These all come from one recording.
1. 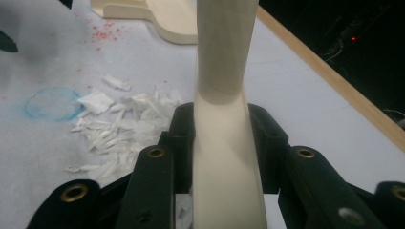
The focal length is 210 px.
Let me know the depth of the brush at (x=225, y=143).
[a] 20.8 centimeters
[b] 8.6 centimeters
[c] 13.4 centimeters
b

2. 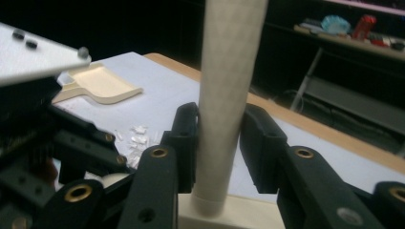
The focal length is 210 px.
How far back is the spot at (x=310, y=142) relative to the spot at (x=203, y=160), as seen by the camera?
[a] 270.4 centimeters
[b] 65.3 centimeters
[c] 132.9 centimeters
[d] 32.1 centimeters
d

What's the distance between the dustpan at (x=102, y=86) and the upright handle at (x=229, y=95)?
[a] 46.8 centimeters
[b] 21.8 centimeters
a

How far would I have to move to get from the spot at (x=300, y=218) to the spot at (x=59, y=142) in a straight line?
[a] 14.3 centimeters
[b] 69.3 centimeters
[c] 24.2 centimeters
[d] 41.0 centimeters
a

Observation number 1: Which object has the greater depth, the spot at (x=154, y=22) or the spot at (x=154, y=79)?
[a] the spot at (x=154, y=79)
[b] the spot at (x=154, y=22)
b

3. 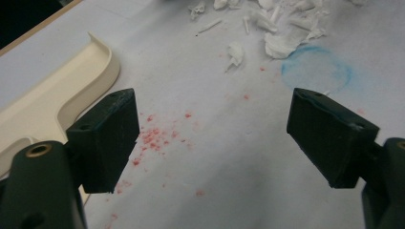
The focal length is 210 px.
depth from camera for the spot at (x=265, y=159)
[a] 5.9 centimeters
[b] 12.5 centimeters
b

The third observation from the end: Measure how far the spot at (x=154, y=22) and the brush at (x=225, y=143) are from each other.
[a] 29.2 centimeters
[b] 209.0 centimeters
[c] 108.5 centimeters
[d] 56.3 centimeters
a

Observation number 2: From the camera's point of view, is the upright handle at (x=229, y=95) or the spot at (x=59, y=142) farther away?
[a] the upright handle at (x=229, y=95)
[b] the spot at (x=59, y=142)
b

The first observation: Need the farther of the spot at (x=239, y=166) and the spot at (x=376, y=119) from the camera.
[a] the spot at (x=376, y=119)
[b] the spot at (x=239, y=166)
a

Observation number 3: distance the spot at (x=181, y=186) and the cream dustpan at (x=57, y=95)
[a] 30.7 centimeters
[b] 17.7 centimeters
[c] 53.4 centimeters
b

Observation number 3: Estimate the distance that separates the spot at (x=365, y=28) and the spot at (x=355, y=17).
1.4 centimeters

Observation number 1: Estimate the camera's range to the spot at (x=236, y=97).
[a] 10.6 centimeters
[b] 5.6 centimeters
a

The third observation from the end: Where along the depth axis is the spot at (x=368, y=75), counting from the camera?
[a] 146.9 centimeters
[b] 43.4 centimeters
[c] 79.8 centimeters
a

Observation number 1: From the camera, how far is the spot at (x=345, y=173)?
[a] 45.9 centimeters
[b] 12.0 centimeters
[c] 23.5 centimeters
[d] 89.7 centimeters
c

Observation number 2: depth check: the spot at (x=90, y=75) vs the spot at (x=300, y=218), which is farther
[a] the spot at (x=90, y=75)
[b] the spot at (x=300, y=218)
a

